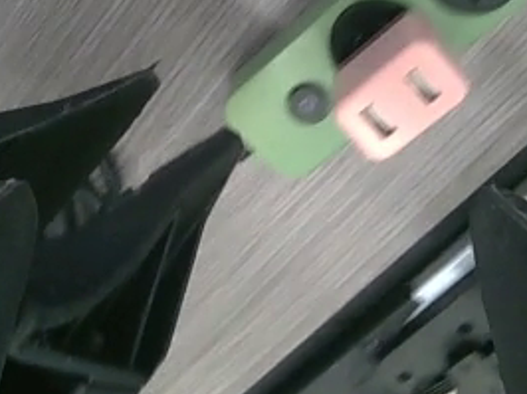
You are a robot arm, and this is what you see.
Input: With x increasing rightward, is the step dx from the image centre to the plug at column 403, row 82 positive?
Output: yes
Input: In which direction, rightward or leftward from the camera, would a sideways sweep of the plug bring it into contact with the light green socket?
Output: leftward
